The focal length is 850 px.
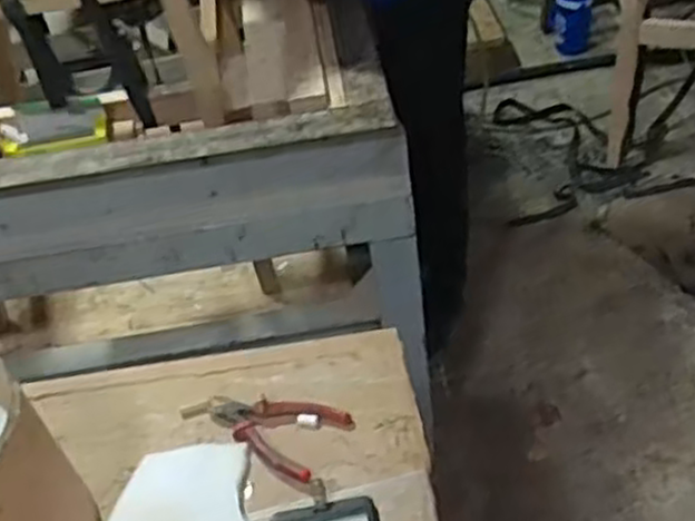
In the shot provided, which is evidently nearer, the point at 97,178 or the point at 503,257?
the point at 97,178

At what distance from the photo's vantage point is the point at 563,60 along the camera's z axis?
281.6cm

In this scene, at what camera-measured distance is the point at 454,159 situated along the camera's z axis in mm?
1738

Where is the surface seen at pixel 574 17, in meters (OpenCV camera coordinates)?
(0.716, -0.759, 2.735)

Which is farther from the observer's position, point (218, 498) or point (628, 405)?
point (628, 405)

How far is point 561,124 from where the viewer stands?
98.50 inches

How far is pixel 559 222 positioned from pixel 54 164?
4.435ft

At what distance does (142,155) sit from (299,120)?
21.6 centimetres

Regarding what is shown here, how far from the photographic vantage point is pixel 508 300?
6.599ft

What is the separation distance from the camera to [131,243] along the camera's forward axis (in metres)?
1.285

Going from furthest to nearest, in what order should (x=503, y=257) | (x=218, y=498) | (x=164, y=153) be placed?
(x=503, y=257)
(x=164, y=153)
(x=218, y=498)

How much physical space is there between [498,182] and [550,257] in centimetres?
33.7

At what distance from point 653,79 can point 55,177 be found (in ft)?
5.898

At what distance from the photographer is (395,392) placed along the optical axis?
907 mm

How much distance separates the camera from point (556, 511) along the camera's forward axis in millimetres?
1607

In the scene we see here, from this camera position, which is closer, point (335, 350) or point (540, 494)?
point (335, 350)

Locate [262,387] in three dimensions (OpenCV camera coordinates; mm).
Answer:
(-93, 142, 941)

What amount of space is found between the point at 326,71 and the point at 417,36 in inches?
14.26

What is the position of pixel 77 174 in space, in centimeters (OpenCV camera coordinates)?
(-36.6, -11.4, 121.1)

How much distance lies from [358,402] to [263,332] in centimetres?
54.9

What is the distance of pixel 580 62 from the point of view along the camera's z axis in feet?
8.720

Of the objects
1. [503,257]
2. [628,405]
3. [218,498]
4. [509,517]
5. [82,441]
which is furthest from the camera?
[503,257]

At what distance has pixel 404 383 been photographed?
913 millimetres
